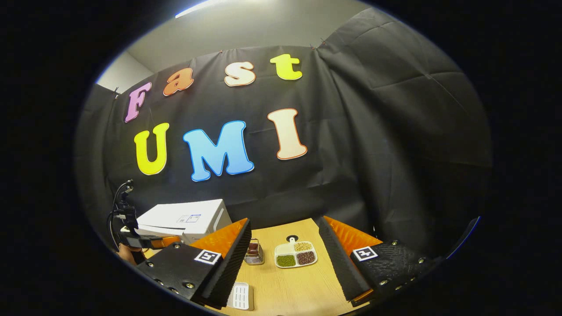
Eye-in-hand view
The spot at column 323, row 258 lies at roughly 15 inches from the camera.
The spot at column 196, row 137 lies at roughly 25 inches from the camera.
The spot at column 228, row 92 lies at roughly 26 inches from the camera.
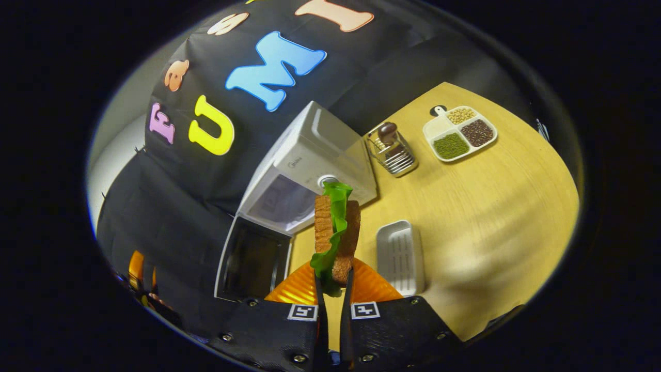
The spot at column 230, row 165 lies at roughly 29 inches from the camera.
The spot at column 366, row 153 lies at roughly 18 inches from the camera.
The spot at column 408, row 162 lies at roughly 13 inches from the camera.
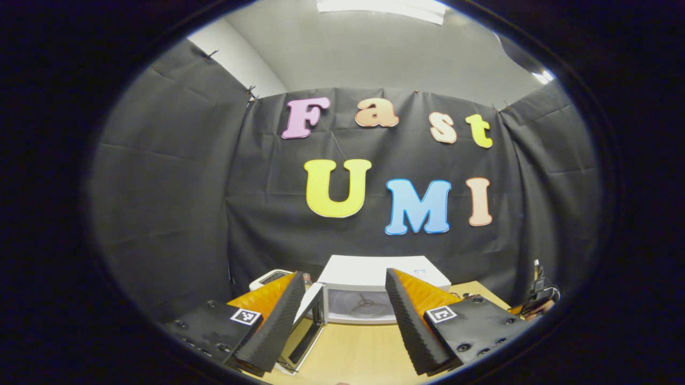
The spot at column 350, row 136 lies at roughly 35 inches from the camera.
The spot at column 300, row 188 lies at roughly 34 inches from the camera.
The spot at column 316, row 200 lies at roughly 34 inches from the camera.
